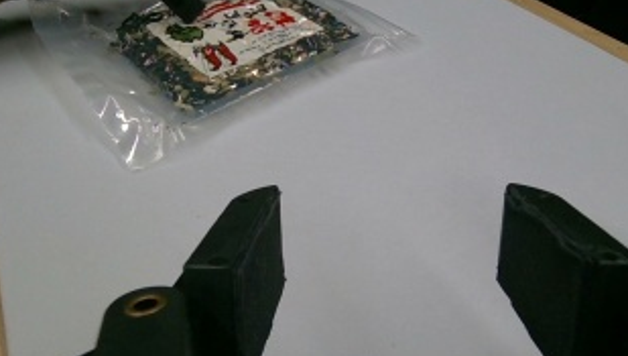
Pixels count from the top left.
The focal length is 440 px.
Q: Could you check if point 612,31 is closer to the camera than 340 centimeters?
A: yep
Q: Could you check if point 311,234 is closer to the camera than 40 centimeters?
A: yep
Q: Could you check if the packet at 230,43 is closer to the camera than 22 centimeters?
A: nope
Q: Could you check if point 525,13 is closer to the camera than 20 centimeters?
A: nope
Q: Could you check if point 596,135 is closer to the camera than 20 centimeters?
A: nope
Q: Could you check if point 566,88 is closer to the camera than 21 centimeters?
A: nope
